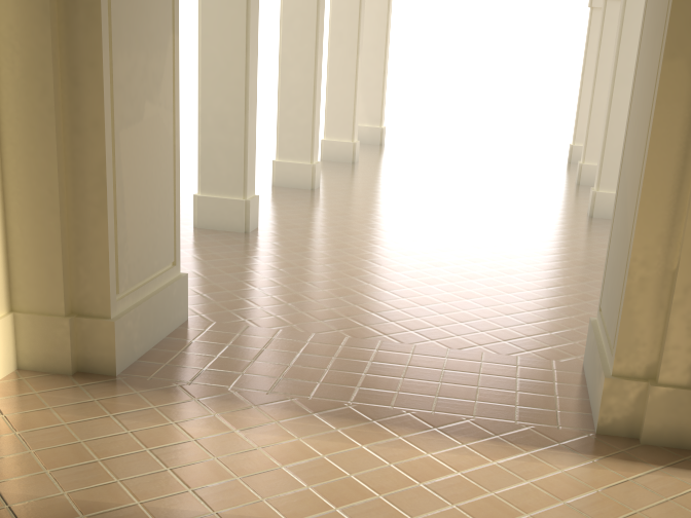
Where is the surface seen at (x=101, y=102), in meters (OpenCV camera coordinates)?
(-1.63, -1.04, 6.32)

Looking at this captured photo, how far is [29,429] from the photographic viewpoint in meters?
5.75

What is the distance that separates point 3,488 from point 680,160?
4.48 meters

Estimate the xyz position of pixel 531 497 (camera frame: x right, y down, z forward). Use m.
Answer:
(1.09, 1.41, 5.14)

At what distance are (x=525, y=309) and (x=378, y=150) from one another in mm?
12997

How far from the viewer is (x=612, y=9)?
1757cm

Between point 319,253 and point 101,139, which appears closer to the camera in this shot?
point 101,139

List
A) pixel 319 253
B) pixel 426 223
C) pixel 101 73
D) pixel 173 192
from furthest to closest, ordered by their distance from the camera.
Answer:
pixel 426 223 → pixel 319 253 → pixel 173 192 → pixel 101 73

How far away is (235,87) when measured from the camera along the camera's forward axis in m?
11.4

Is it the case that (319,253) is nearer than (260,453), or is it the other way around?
(260,453)

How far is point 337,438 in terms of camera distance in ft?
19.1

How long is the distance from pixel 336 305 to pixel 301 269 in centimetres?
140

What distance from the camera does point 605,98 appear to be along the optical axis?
17.9m

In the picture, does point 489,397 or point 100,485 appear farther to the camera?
point 489,397

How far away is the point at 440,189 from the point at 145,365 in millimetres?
10253

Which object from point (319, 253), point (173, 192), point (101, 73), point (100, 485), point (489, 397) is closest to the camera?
point (100, 485)

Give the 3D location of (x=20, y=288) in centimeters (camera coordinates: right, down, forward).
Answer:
(-232, 22, 663)

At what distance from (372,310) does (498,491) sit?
369cm

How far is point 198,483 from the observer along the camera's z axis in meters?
5.14

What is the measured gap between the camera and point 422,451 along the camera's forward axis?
569cm

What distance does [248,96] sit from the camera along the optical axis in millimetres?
11481

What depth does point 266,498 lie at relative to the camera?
500cm

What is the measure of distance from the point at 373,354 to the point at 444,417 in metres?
1.36
